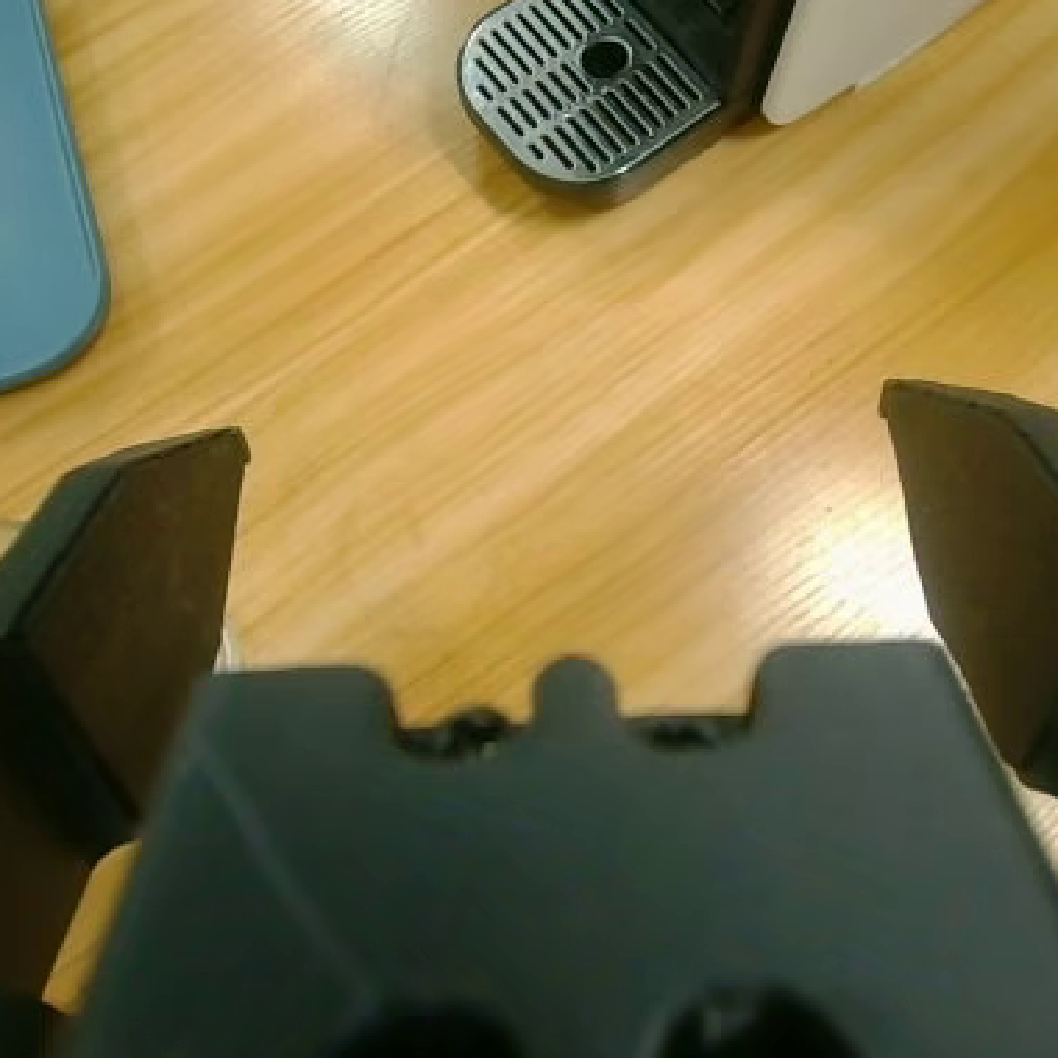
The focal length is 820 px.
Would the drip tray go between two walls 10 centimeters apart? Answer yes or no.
yes
